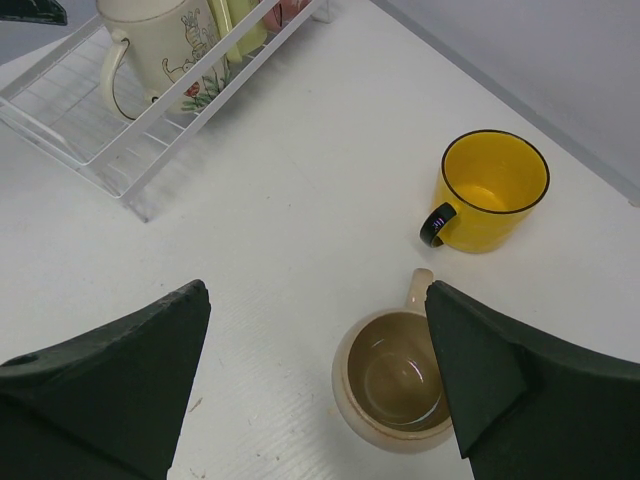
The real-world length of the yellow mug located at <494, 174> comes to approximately 11.4 centimetres.
